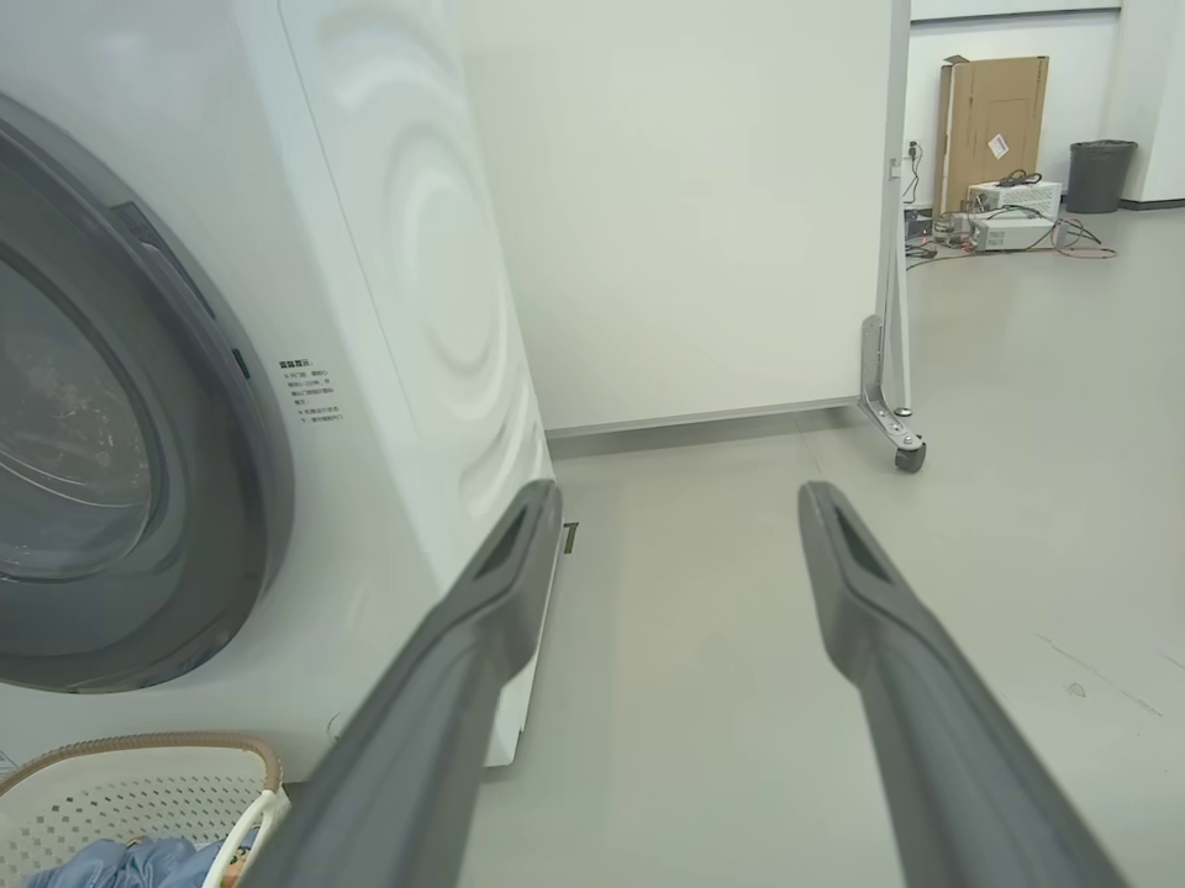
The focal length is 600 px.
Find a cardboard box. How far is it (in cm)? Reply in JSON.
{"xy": [994, 90], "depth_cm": 243.7}
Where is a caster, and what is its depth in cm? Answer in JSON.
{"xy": [911, 458], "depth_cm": 99.6}
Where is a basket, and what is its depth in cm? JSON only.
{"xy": [154, 785], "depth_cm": 54.6}
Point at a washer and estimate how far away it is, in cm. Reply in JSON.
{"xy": [209, 445], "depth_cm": 37.3}
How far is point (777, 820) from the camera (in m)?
0.55
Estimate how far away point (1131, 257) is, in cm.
192.3
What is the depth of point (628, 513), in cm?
101.1
